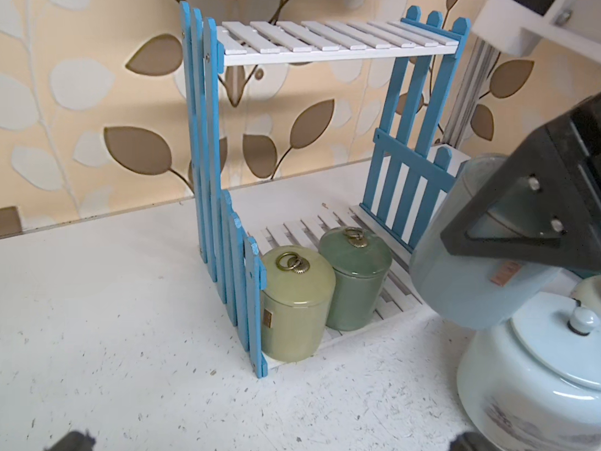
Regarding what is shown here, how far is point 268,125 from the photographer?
27.20 inches

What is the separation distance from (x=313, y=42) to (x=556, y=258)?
0.876 ft

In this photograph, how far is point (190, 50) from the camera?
0.357 metres

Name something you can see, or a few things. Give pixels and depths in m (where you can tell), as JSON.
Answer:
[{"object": "grey-blue canister", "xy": [474, 290], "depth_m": 0.250}, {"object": "shelf", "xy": [330, 40]}, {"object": "green canister", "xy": [353, 278], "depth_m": 0.378}, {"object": "yellow-green canister", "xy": [297, 307], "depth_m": 0.335}]

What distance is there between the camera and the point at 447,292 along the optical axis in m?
0.260

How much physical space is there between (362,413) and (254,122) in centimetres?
48.8

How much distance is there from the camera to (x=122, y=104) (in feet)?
1.747

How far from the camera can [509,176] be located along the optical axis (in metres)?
0.207

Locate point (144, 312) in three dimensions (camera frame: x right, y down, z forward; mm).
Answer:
(-190, 99, 428)

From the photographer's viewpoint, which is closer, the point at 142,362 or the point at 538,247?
the point at 538,247

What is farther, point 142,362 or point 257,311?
point 142,362

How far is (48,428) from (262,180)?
52.2 cm

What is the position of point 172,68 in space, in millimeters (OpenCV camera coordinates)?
(-193, -218, 547)

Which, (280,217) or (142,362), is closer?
(142,362)

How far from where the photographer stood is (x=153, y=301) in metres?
0.442

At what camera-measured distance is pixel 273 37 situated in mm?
361

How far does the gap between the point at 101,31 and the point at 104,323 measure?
0.353 metres

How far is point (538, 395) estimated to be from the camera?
1.003ft
